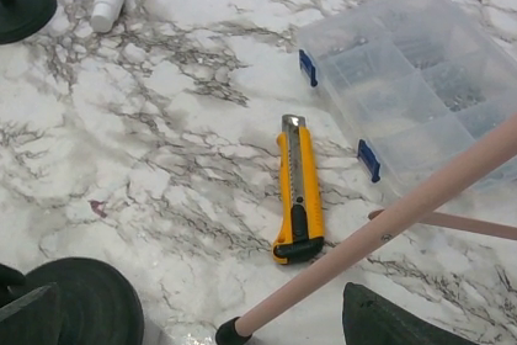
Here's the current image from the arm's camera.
Query: Measure the sideways offset of the yellow-and-black utility knife seen at (300, 239) from the jaws. A rough figure will do.
Result: 68 mm to the right
Query: Estimate how much forward motion is left before the fingertips draw level with the yellow-and-black utility knife seen at (300, 239). A rough figure will do.
Result: ~145 mm
